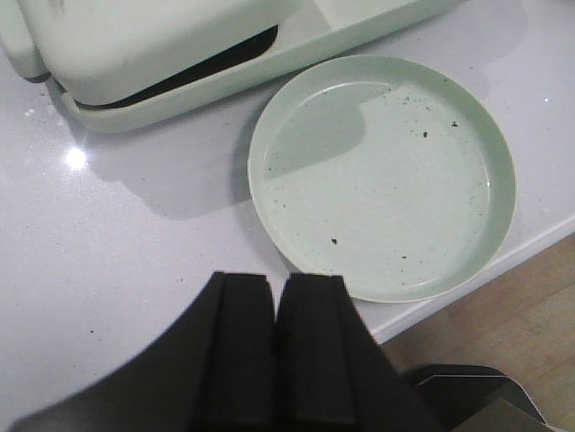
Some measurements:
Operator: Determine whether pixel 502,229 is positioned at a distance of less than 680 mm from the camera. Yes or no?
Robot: yes
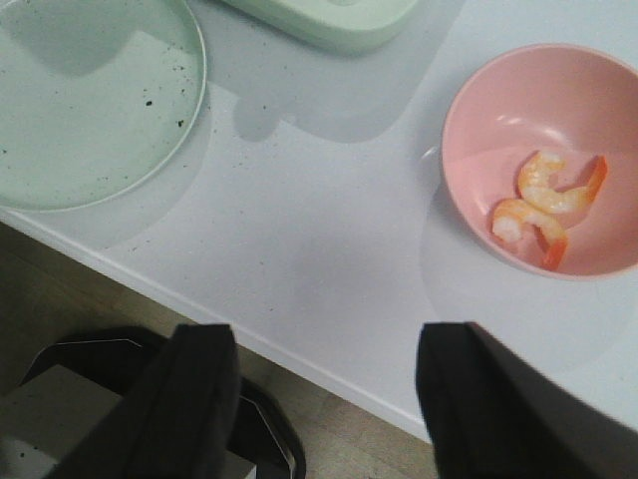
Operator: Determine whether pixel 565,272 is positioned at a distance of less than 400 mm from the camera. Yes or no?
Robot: yes
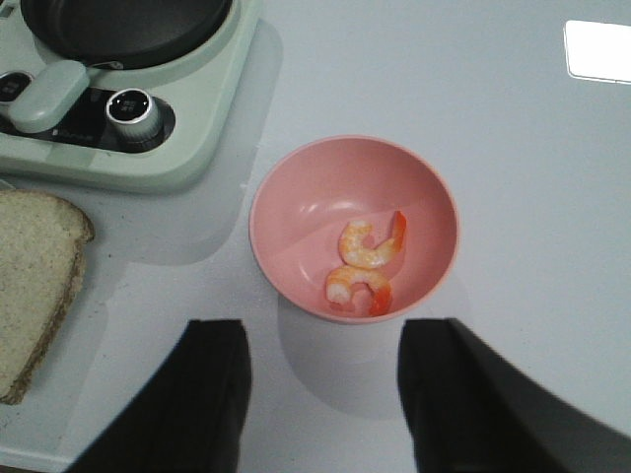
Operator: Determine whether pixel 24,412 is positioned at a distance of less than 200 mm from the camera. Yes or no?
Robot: no
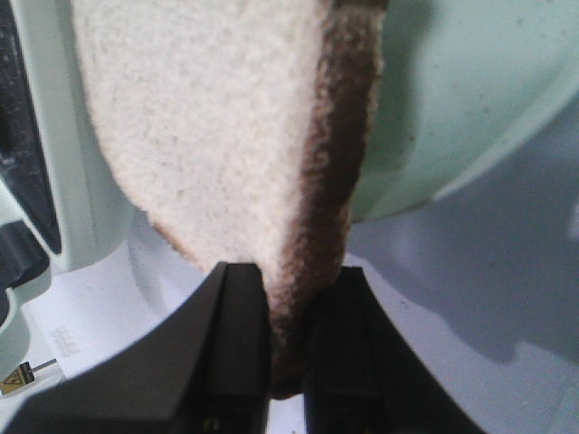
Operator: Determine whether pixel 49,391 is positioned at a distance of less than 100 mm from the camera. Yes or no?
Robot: yes
